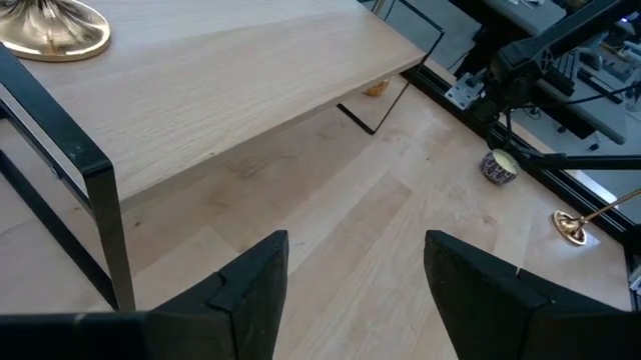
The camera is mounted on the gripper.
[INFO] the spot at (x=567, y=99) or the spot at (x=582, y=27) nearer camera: spot at (x=582, y=27)
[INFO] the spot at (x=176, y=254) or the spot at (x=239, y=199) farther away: spot at (x=239, y=199)
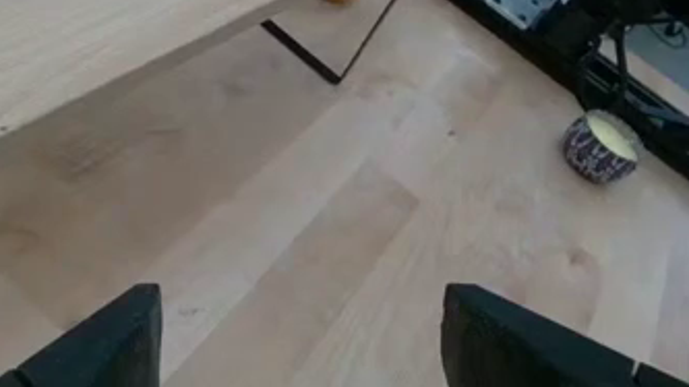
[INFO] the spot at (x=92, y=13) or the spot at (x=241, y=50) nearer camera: spot at (x=92, y=13)
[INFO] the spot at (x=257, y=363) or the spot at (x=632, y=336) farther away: spot at (x=632, y=336)
